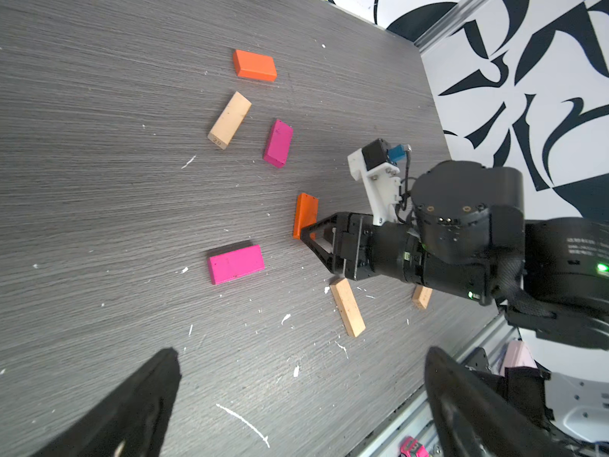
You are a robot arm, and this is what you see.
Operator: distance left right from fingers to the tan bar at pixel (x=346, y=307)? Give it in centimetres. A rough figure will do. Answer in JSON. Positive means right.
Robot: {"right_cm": 7}
